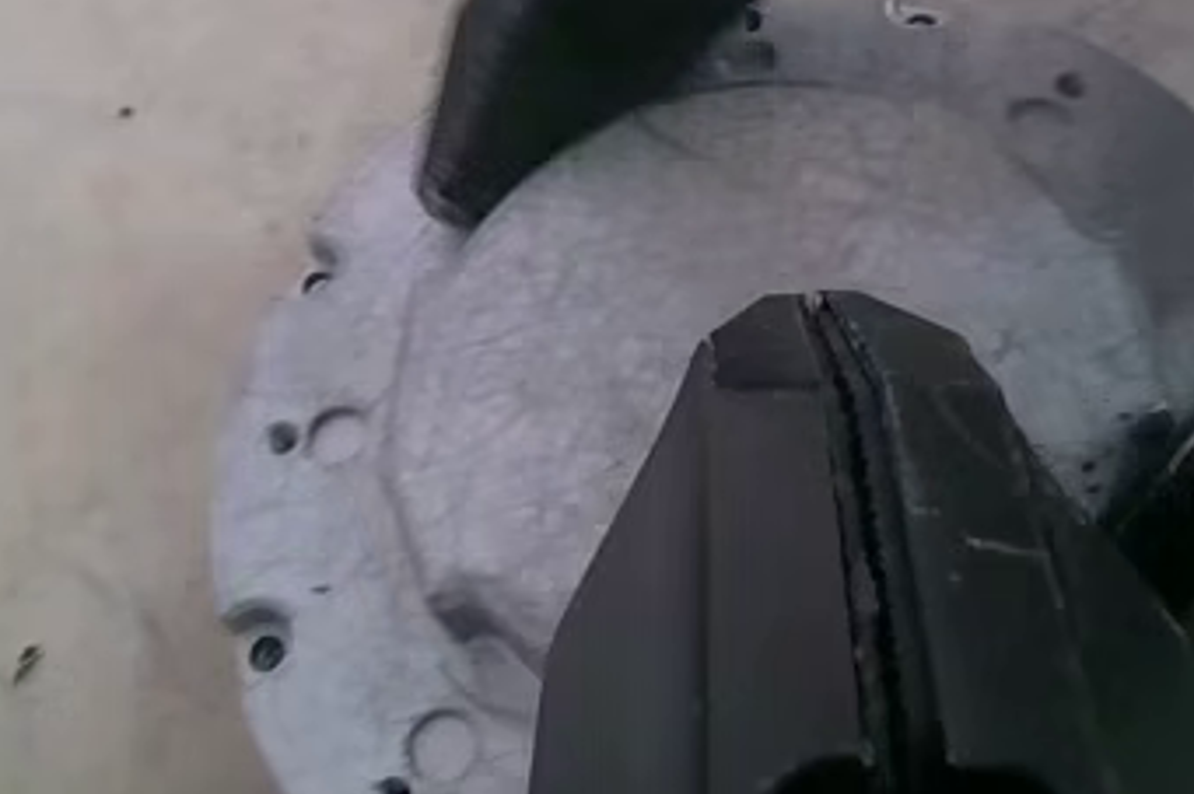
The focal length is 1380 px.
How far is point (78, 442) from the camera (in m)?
0.160
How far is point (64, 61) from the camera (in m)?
0.194
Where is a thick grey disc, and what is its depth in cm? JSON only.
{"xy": [460, 393], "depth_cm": 12.1}
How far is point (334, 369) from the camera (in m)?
0.132
